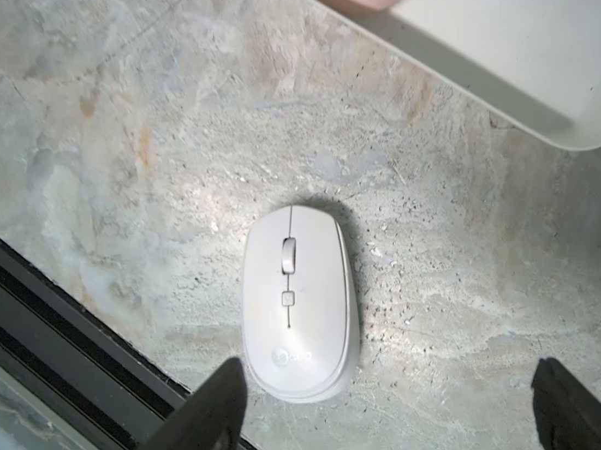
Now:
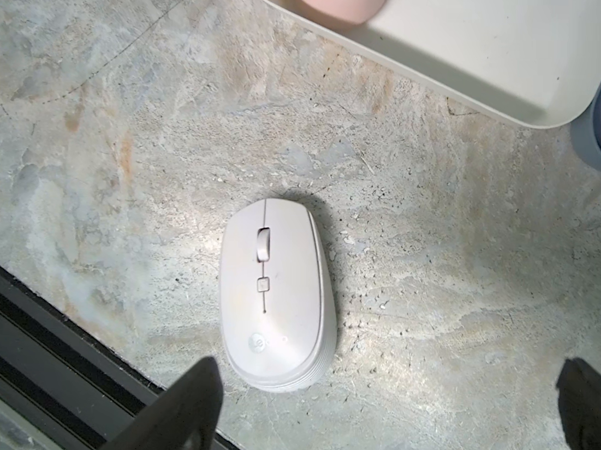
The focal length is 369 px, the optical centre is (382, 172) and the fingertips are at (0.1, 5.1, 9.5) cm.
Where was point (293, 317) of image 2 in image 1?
[318, 333]
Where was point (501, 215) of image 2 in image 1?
[538, 238]
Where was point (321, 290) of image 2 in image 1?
[347, 306]
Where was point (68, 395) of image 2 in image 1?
[86, 384]
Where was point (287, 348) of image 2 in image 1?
[311, 364]
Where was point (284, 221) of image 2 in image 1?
[310, 231]
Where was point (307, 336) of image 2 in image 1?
[331, 352]
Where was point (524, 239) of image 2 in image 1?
[560, 265]
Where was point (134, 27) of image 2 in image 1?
[153, 7]
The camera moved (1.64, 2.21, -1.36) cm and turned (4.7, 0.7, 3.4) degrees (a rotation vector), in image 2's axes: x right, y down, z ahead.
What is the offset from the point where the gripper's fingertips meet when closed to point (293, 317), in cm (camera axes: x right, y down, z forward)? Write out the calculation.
Match in image 1: (318, 333)
Lens distortion: small
With the camera's turn undone = (318, 333) rotated by (-4.7, -0.7, -3.4) degrees = (322, 375)
Parallax in y = 375 - 317 = 58 px
Pixels from centre = 375 - 172 = 203 px
Depth = (focal length * move down - pixels from centre * move ahead) / parallax = (369 * 2.21 - 203 * (-1.36)) / 58 = (815.49 - (-276.08)) / 58 = 1091.57 / 58 = 18.8 cm
Right of the camera ~ -4.6 cm
Down from the camera ~ 6.9 cm
Offset = (right, down, depth) - fingertips = (-4.6, 6.9, 18.8) - (0.1, 5.1, 9.5) = (-4.7, 1.8, 9.3) cm
Would the fingertips close on that exact spot? no
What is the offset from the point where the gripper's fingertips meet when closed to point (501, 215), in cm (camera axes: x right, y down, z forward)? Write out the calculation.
Match in image 1: (538, 238)
Lens distortion: small
With the camera's turn undone = (538, 238) rotated by (-4.7, -0.7, -3.4) degrees = (540, 260)
Parallax in y = 260 - 215 = 45 px
Pixels from centre = 260 - 172 = 88 px
Depth = (focal length * move down - pixels from centre * move ahead) / parallax = (369 * 2.21 - 88 * (-1.36)) / 45 = (815.49 - (-119.68)) / 45 = 935.17 / 45 = 20.8 cm
Right of the camera = (x - centre x) * depth / focal length = (501 - 382) * 20.8 / 369 = 6.7 cm
Down from the camera = (y - centre y) * depth / focal length = (215 - 172) * 20.8 / 369 = 2.4 cm
Offset = (right, down, depth) - fingertips = (6.7, 2.4, 20.8) - (0.1, 5.1, 9.5) = (6.6, -2.7, 11.3) cm
Would the fingertips close on that exact spot? no
